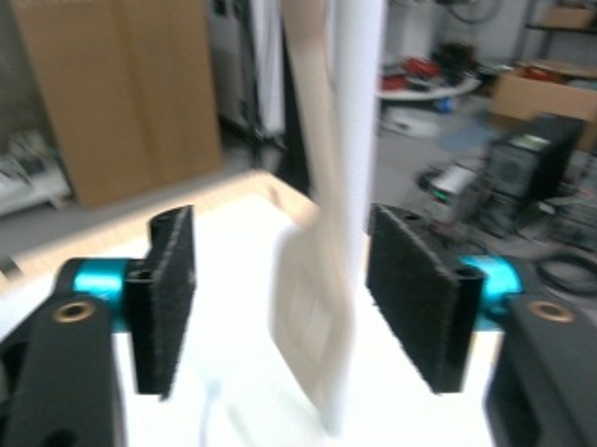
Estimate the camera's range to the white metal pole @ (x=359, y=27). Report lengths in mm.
151
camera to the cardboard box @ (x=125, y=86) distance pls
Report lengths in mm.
1724
